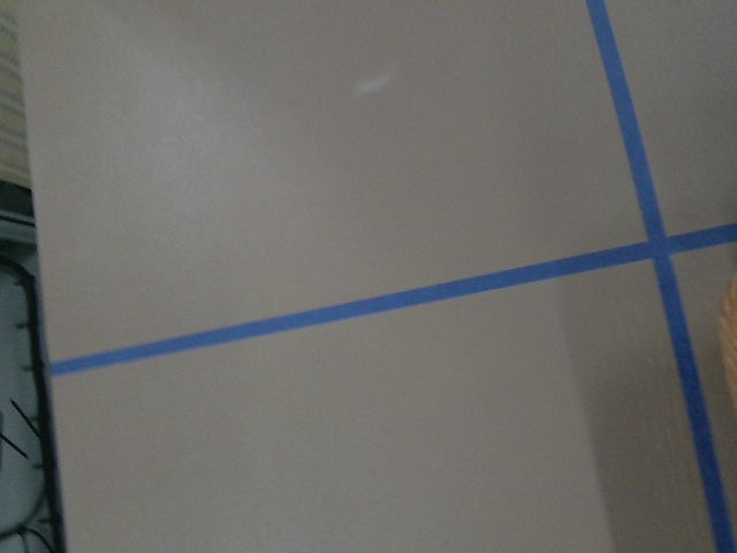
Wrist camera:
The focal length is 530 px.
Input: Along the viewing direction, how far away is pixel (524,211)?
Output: 32.9 centimetres
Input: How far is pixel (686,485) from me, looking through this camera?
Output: 29.2 centimetres
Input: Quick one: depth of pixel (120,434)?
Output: 37.8 centimetres
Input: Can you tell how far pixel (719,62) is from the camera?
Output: 31.2 centimetres
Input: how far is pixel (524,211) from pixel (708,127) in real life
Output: 11.4 centimetres
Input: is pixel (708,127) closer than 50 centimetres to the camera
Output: Yes
